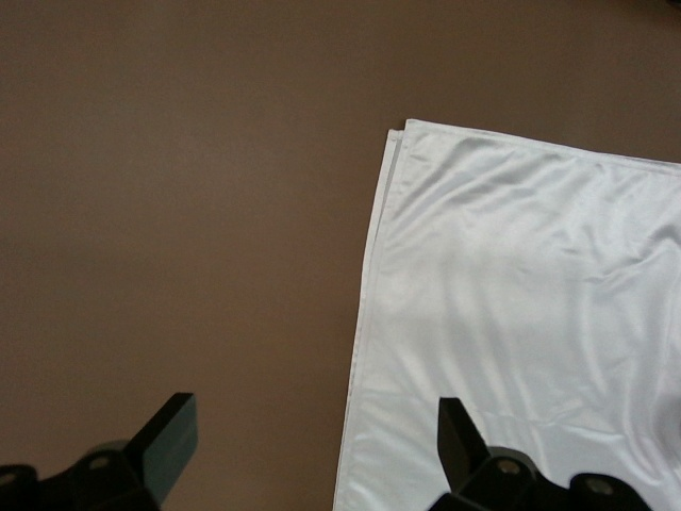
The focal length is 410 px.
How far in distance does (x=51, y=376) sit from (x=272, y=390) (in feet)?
0.916

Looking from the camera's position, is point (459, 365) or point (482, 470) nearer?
point (482, 470)

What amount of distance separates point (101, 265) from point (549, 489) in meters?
0.532

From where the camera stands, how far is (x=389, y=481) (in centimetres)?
54.3

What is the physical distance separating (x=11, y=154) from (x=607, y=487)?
2.047ft

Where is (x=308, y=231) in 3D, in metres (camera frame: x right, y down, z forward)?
(-0.043, -0.034, 0.502)

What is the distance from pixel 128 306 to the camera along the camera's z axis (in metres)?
0.508

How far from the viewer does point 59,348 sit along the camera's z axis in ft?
1.679

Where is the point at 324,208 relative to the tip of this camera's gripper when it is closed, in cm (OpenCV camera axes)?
(-1.3, -12.5, 33.4)

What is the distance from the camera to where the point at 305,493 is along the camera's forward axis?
1.780 feet

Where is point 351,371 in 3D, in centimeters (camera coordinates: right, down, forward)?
(1.0, 14.1, 52.3)

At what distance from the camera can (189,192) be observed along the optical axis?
1.621 ft

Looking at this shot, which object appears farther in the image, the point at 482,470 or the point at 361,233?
the point at 361,233

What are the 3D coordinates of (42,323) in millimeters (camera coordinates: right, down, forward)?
(-375, 78, 508)

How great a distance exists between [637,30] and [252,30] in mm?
449

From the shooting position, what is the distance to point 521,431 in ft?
1.760

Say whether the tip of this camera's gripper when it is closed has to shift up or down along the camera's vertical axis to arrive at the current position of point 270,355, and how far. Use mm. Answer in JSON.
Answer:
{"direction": "down", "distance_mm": 57}

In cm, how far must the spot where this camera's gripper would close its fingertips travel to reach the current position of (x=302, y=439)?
40.9

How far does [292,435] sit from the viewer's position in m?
0.532

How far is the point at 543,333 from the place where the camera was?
20.51 inches

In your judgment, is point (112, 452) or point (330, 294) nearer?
point (112, 452)

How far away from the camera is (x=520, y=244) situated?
1.661 feet

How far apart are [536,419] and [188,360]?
0.455m

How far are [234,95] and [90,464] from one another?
455 millimetres

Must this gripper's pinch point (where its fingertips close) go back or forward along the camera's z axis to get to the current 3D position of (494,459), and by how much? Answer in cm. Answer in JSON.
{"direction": "back", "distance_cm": 5.5}
